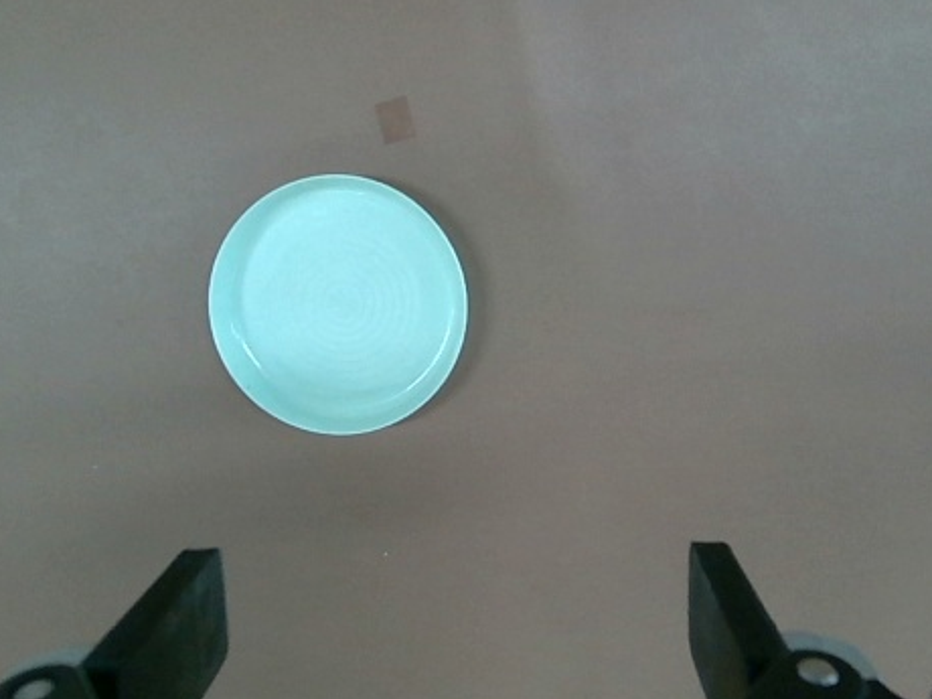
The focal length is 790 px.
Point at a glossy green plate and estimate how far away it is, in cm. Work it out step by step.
Location: (335, 294)
Opposite edges: (338, 175), (338, 434)
Size in pixels = 434 - 175 = 259 px
Actual size ≈ 18.6 cm
Depth = focal length * actual size / size in pixels = 790 * 18.6 / 259 = 56.7 cm
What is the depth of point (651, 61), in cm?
54.7
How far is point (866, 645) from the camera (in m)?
0.569
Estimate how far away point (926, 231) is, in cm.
54.5
